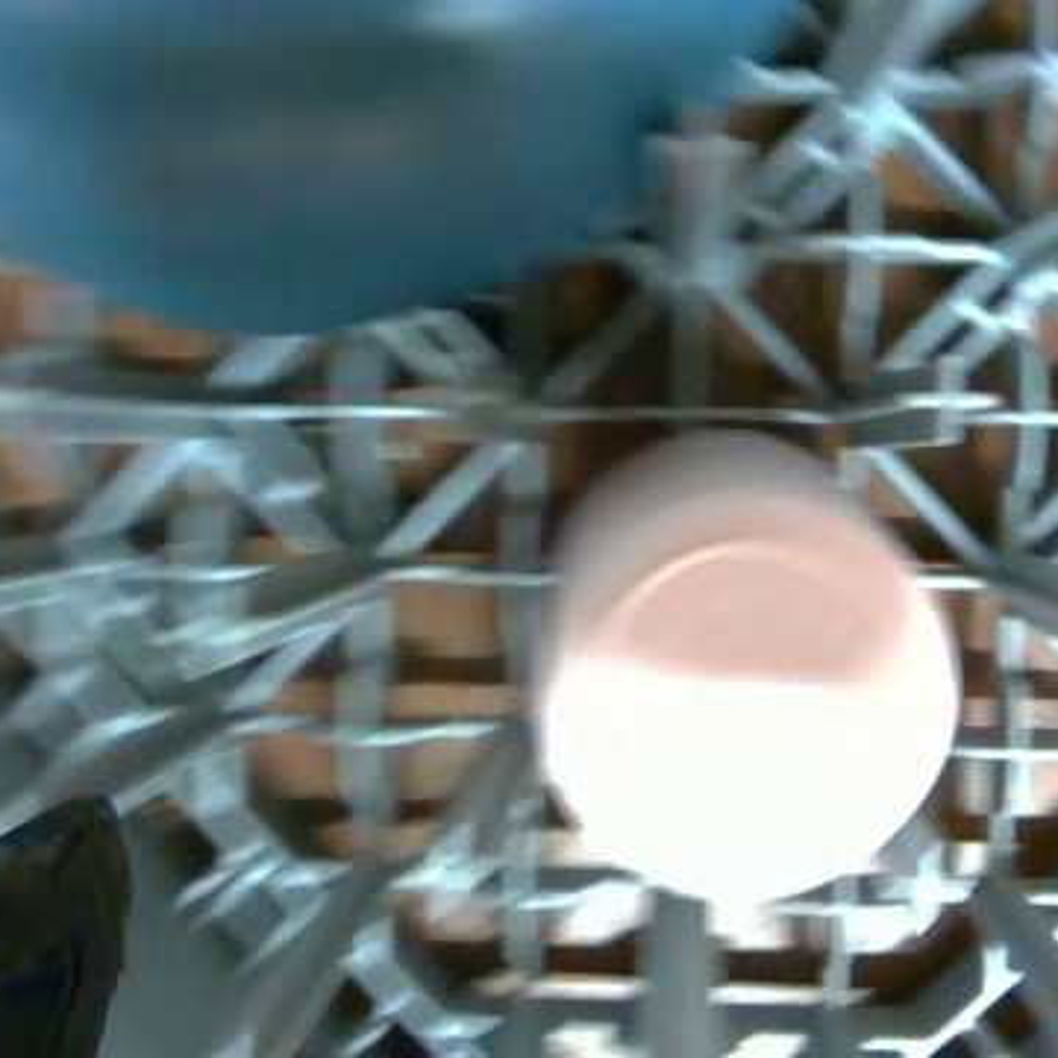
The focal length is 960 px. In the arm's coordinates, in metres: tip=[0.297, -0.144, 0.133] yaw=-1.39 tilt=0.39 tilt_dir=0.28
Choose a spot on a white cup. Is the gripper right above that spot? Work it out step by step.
White cup: pixel (750, 665)
Going straight down, the gripper lands at: (638, 751)
Gap right in the picture ≈ 0.017 m
Gap up in the picture ≈ 0.013 m
Picture right, in the arm's axes = (cos(yaw), sin(yaw)) = (cos(-1.39), sin(-1.39)) = (0.180, -0.984)
Picture up, in the arm's axes = (-sin(yaw), cos(yaw)) = (0.984, 0.180)
Move = gap right × picture right + gap up × picture up = 0.017 × (0.180, -0.984) + 0.013 × (0.984, 0.180) = (0.016, -0.014) m
Target = tip + move = (0.297, -0.144) + (0.016, -0.014) = (0.313, -0.158) m
Length of the move = √(0.016² + (-0.014)²) = 0.021 m
Lined up (within 0.02 m)? 0.021 ≥ 0.02, so no
